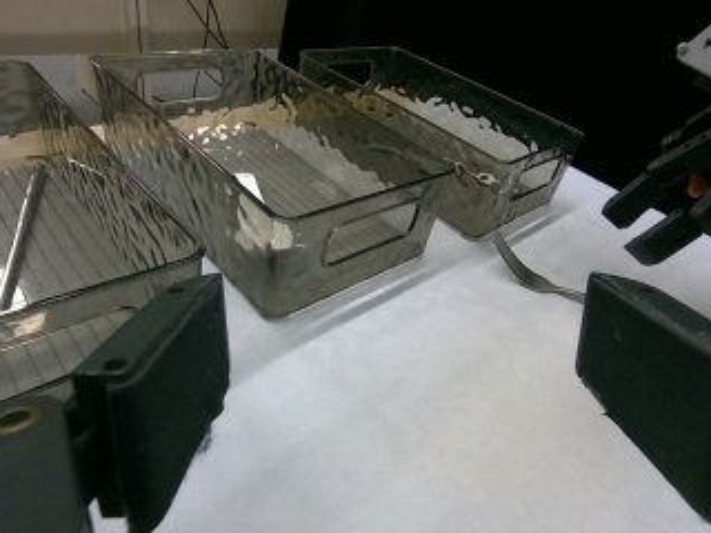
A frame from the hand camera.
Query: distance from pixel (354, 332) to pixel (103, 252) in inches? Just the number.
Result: 6.8
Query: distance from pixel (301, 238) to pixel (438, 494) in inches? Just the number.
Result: 5.8
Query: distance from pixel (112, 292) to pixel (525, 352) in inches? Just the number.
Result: 9.8
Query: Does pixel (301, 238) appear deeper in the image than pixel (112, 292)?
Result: Yes
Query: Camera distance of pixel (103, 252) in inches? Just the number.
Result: 12.5
